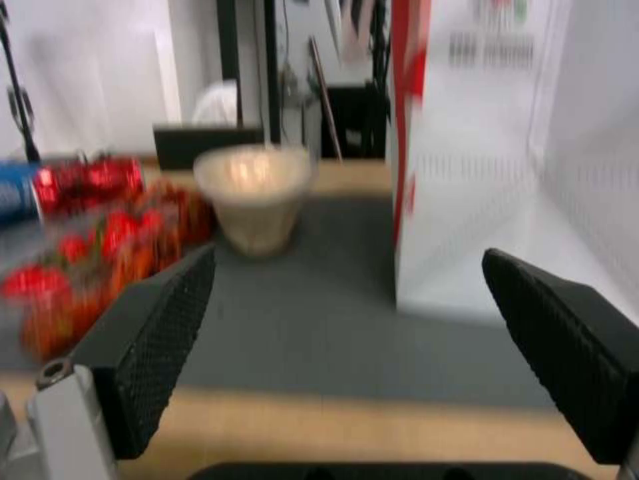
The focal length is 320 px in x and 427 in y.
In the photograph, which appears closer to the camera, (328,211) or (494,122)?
(494,122)

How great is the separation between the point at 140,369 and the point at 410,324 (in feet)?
0.749

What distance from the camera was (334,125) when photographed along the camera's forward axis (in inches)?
110.29

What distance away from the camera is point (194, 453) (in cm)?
18.0

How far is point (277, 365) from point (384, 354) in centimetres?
7.9

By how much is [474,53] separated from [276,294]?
0.724ft

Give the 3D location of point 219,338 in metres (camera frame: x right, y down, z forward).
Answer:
(-0.082, 0.058, 0.259)

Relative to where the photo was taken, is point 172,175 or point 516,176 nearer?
point 516,176

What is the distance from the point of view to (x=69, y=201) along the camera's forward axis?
46.4cm

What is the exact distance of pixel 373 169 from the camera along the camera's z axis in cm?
72.3

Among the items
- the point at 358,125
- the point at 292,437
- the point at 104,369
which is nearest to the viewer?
the point at 104,369

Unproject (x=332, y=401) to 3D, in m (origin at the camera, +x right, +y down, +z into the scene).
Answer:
(0.008, 0.076, 0.206)

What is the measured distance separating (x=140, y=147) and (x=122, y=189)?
368mm

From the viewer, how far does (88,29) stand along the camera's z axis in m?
0.777

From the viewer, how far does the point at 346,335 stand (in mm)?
258

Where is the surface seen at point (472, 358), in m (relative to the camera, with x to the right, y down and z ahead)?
(0.111, 0.063, 0.234)

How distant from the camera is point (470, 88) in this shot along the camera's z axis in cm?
22.5

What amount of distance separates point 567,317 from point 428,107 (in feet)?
0.574

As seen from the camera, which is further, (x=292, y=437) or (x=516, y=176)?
(x=516, y=176)

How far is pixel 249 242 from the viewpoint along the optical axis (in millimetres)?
375

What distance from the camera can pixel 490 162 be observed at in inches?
9.28

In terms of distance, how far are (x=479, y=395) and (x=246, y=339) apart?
0.559 ft

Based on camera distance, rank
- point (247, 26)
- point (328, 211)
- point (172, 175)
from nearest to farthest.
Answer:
point (328, 211) < point (172, 175) < point (247, 26)
